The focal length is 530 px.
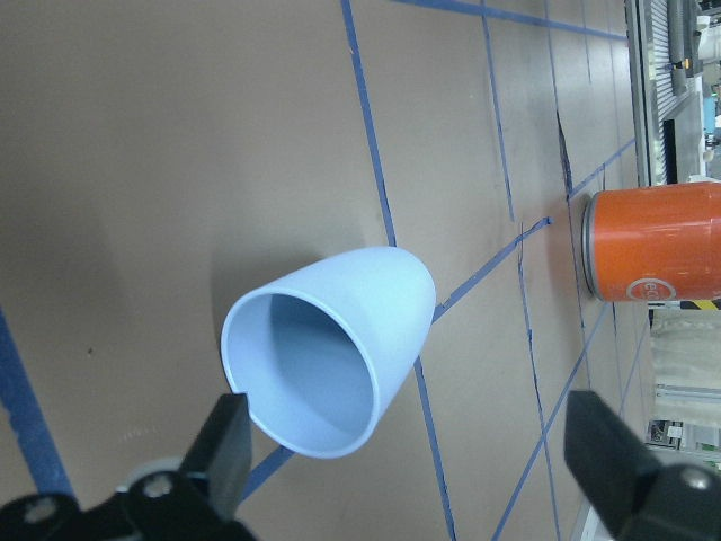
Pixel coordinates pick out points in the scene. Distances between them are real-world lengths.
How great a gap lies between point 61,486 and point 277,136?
0.600 feet

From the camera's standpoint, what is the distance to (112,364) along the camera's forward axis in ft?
0.655

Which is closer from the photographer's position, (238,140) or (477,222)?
(238,140)

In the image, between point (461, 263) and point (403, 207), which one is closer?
point (403, 207)

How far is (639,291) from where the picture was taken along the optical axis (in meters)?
0.785

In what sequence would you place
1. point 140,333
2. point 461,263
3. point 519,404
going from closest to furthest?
point 140,333 → point 461,263 → point 519,404

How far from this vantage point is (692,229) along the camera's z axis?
71.8 cm

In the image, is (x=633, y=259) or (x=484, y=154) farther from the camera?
(x=633, y=259)

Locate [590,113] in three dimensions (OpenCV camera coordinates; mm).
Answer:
(375, -264, 893)

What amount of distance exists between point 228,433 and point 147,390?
0.106 m

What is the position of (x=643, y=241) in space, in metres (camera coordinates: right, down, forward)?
(0.391, -0.039, 0.751)

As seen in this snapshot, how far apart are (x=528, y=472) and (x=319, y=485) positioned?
1.193 ft

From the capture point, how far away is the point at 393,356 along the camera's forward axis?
229 millimetres

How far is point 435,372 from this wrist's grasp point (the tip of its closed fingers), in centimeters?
25.6

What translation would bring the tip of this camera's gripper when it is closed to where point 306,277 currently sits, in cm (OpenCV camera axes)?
(-3.9, -3.5, 6.9)

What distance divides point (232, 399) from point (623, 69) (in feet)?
4.278

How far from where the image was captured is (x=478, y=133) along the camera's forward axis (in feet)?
1.619

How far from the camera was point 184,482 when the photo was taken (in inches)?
3.89

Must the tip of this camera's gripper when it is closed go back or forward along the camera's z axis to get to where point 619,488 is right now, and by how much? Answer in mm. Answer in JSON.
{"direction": "back", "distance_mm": 47}

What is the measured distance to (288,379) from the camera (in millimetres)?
260

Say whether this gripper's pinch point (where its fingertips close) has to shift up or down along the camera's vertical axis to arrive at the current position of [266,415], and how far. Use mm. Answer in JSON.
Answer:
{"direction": "down", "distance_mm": 29}

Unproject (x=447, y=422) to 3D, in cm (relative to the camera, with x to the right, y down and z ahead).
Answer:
(6.2, 12.3, 42.2)

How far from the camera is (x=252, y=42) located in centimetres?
26.5

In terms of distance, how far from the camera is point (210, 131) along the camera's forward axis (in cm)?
24.2

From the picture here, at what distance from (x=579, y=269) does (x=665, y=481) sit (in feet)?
2.448

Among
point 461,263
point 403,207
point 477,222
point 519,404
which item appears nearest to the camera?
point 403,207

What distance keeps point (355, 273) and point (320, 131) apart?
106 millimetres
